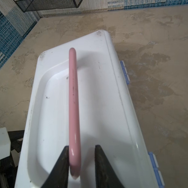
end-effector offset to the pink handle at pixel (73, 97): 6 millimeters left; 44 millimeters up; 16 millimeters forward
